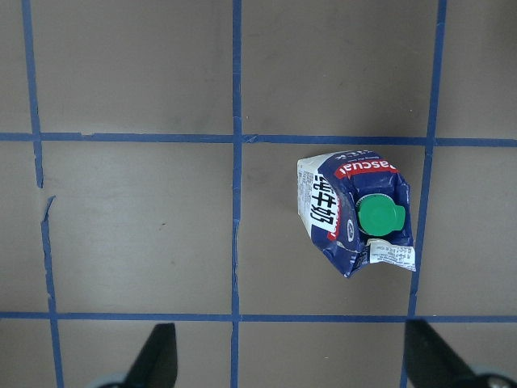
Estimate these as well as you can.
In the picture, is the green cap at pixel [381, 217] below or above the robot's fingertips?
above
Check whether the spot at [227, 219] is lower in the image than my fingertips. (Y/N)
N
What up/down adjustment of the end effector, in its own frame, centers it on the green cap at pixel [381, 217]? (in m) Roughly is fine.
0.03 up
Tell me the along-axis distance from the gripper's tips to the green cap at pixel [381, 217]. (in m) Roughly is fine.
0.13
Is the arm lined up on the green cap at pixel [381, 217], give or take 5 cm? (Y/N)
N
